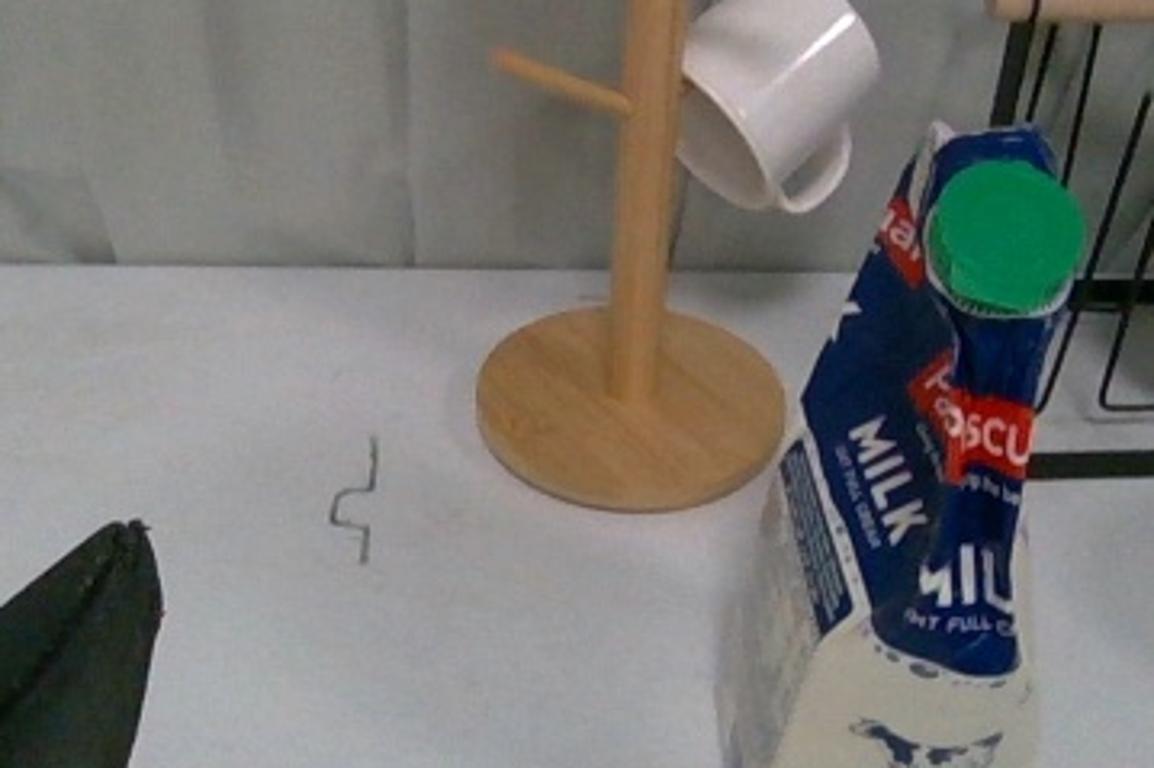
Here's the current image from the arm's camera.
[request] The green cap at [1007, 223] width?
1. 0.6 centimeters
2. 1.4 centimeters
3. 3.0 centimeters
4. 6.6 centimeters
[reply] 3. 3.0 centimeters
